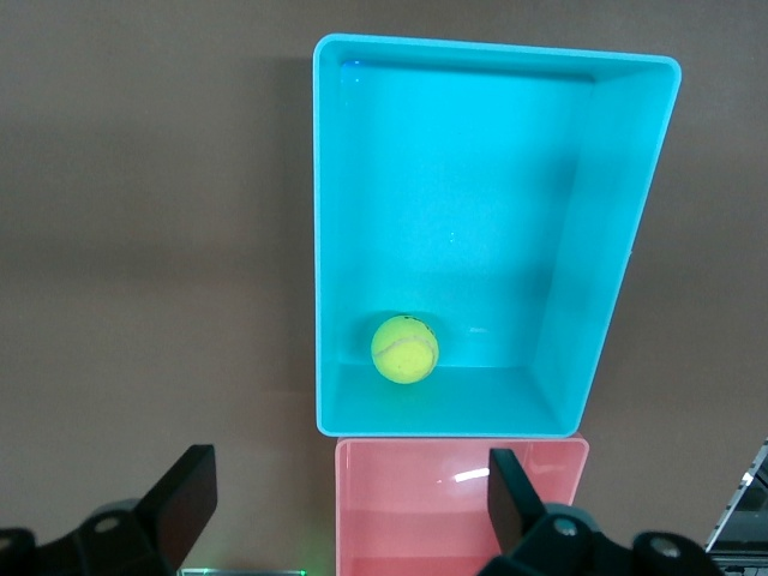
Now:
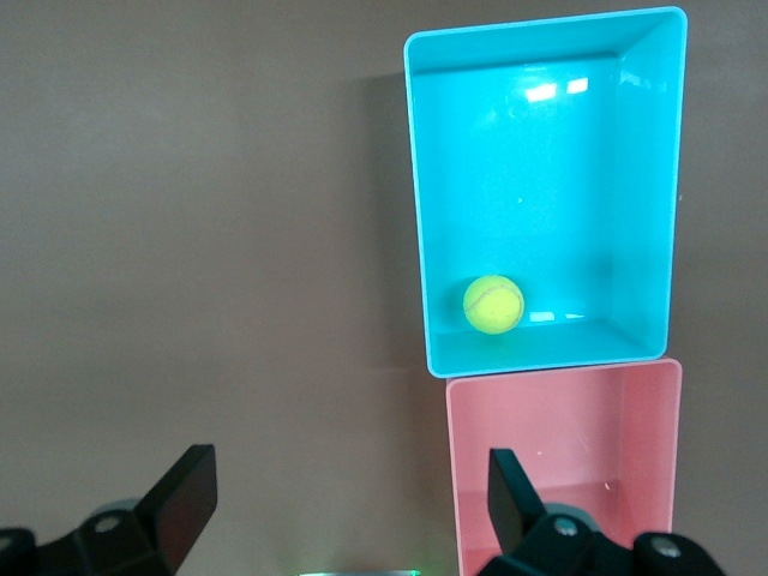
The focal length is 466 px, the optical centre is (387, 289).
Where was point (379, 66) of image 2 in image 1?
[296, 46]
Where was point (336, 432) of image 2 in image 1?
[224, 448]
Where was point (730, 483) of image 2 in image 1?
[616, 519]
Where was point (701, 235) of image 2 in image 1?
[643, 295]
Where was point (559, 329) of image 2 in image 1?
[476, 378]
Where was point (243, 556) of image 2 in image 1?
hidden
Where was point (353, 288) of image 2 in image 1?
[249, 307]
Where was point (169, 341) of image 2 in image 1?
[25, 341]
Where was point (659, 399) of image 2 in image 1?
[562, 465]
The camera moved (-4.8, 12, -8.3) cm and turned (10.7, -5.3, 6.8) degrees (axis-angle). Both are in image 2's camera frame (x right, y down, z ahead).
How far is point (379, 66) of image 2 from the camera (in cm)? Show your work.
Match in image 1: (296, 46)
Lens distortion: small
With the camera's turn undone = (296, 46) rotated by (-10.7, 5.3, -6.8) degrees = (324, 159)
Disparity in y = 159 - 66 = 93 px
Pixels from centre = 159 - 289 = -130 px
Depth = (focal length * move down - pixels from centre * move ahead) / disparity = (466 * 12 - (-130) * (-8.3)) / 93 = (5592 - 1079) / 93 = 4513 / 93 = 48.5 cm
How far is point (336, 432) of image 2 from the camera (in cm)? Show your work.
Match in image 1: (224, 448)
Lens distortion: small
With the camera's turn undone = (224, 448) rotated by (-10.7, 5.3, -6.8) degrees = (285, 564)
Disparity in y = 564 - 432 = 132 px
Pixels from centre = 564 - 289 = 275 px
Depth = (focal length * move down - pixels from centre * move ahead) / disparity = (466 * 12 - 275 * (-8.3)) / 132 = (5592 - (-2282.5)) / 132 = 7874.5 / 132 = 59.7 cm
